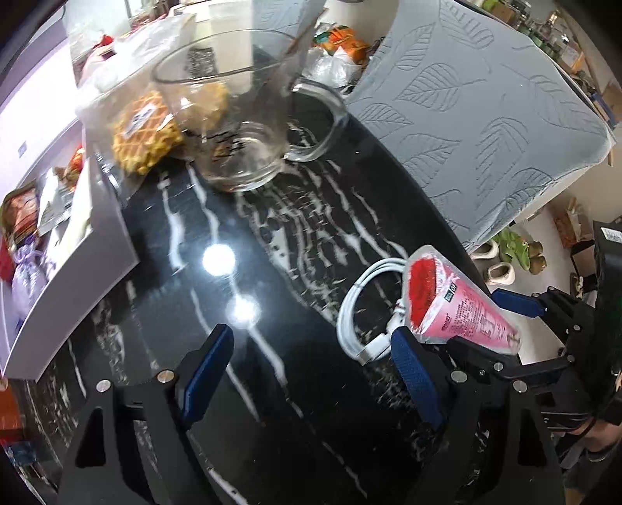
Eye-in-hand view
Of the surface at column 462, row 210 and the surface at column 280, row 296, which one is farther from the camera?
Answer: the surface at column 462, row 210
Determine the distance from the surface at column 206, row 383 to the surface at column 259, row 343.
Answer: around 6.7 centimeters
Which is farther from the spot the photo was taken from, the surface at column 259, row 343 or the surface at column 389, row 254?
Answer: the surface at column 389, row 254
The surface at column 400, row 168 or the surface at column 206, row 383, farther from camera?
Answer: the surface at column 400, row 168
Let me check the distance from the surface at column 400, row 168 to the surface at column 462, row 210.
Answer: around 21.3 centimeters
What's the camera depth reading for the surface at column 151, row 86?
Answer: around 14.8 centimeters
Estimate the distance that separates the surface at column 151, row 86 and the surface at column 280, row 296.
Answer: around 24.2 centimeters
